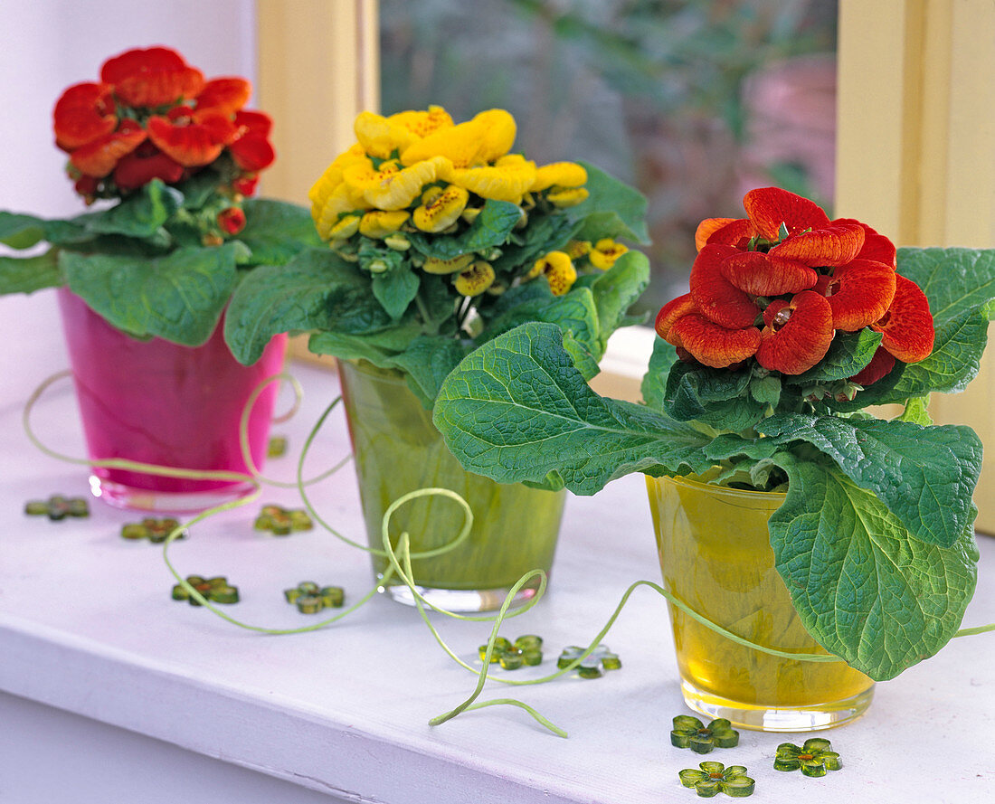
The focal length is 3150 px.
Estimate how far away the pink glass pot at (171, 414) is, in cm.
173.7
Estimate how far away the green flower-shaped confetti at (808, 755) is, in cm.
145.0
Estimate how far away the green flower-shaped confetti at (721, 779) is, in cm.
143.8
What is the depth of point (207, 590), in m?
1.62
